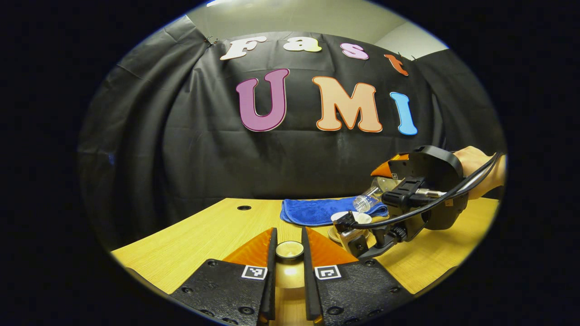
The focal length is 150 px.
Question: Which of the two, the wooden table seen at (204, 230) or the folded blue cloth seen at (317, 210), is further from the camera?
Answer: folded blue cloth

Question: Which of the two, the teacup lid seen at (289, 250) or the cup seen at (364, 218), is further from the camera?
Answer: cup

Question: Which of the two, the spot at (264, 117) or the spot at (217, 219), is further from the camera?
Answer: spot at (264, 117)

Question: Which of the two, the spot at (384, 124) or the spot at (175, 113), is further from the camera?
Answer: spot at (384, 124)

